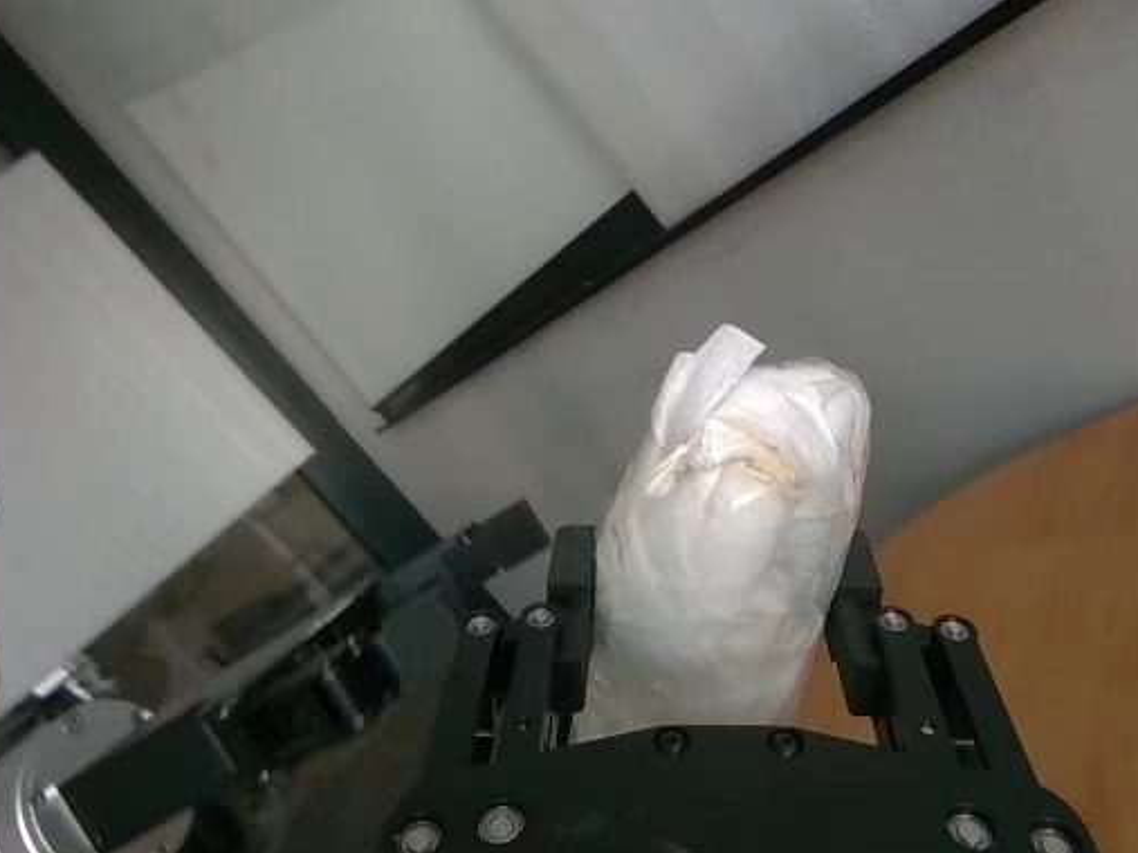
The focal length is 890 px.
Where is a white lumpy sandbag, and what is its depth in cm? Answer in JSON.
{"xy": [728, 528], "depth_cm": 13.8}
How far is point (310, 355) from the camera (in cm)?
215.2
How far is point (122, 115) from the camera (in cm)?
193.8
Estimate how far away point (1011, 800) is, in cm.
9.9
